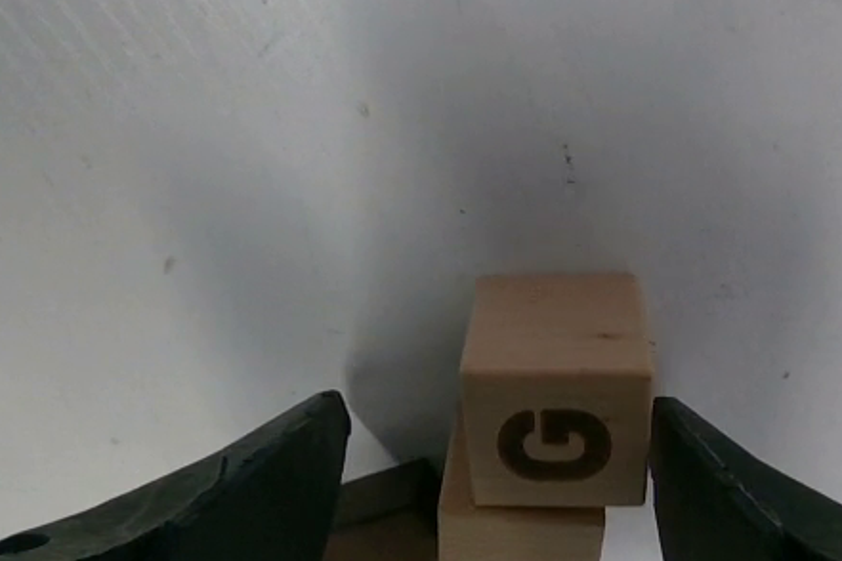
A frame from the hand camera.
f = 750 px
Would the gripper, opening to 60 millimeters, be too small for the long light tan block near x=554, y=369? Nope
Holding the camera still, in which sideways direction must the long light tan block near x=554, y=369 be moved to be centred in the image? Left
